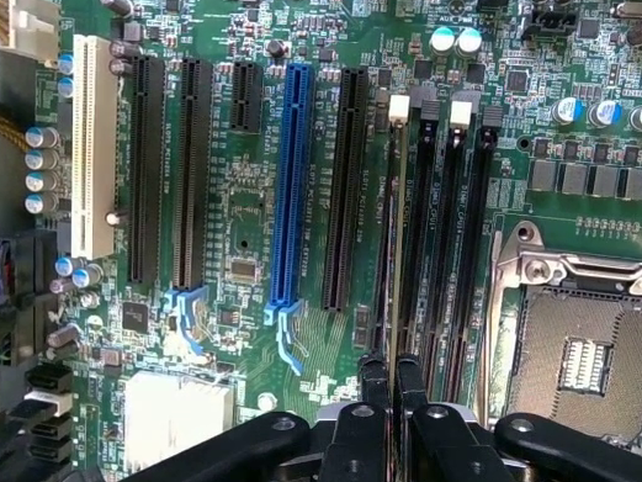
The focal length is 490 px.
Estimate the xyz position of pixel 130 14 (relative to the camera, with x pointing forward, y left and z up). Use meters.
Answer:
(0.192, 0.075, 0.090)

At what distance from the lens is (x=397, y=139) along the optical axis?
0.175m

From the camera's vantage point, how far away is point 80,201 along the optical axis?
0.635 feet

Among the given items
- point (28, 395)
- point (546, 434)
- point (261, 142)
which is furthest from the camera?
point (28, 395)

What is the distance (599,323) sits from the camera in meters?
0.172

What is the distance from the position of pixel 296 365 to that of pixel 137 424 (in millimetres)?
77

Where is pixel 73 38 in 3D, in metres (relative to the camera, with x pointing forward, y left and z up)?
(0.199, 0.100, 0.082)

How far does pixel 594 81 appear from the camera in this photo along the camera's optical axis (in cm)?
16.1

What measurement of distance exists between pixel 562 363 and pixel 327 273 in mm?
94

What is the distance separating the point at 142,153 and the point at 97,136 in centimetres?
1.8

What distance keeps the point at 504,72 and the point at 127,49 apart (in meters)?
0.141

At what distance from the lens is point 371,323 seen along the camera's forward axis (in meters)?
0.192

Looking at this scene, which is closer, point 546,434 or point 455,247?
point 546,434

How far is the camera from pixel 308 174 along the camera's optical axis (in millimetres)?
187

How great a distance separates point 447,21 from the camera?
16.9 centimetres

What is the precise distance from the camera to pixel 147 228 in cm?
19.8

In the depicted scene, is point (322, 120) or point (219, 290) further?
point (219, 290)

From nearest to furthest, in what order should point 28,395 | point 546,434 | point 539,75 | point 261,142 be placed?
point 546,434, point 539,75, point 261,142, point 28,395

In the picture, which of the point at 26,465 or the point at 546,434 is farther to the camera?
the point at 26,465

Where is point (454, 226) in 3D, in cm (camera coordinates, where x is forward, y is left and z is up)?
(17.7, -4.9, 0.5)

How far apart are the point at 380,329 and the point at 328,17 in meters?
0.120

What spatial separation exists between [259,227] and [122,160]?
2.51 inches

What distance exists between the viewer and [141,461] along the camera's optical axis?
0.211 metres
